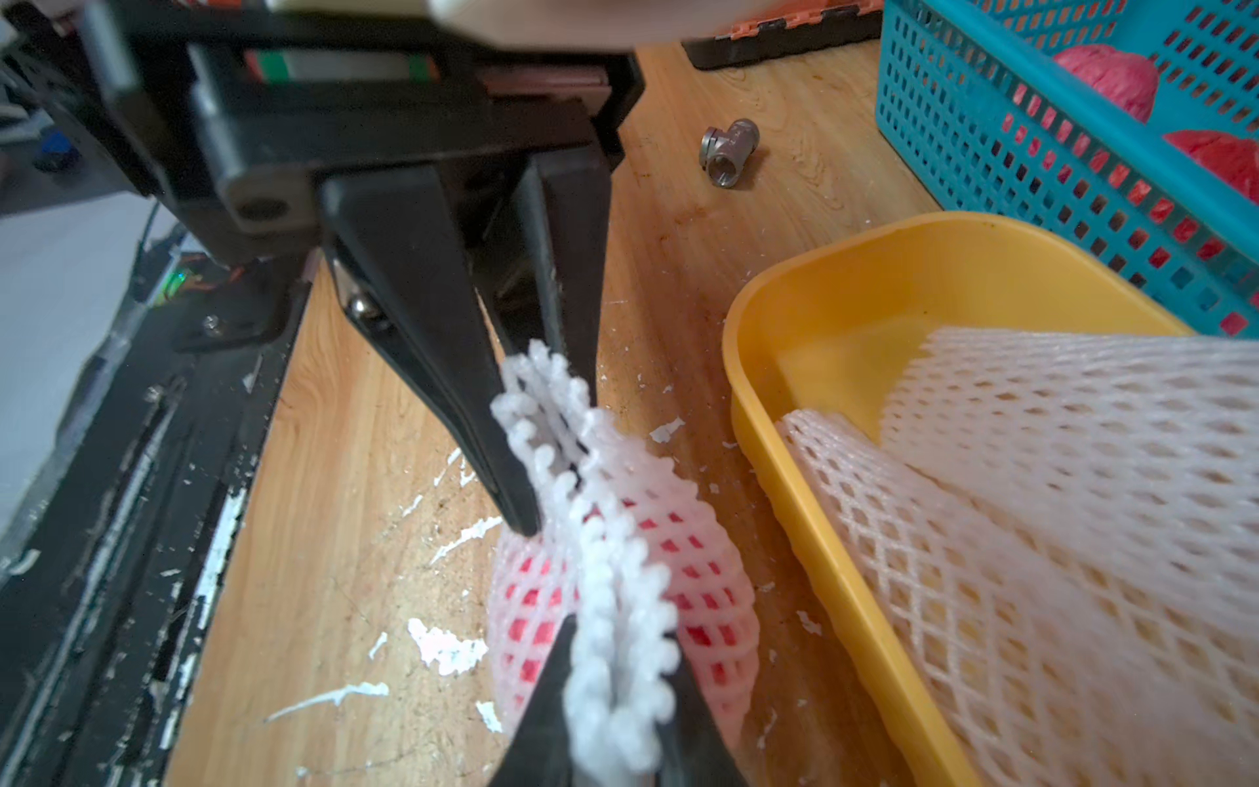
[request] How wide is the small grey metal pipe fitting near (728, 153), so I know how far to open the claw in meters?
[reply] My estimate is 0.038 meters.
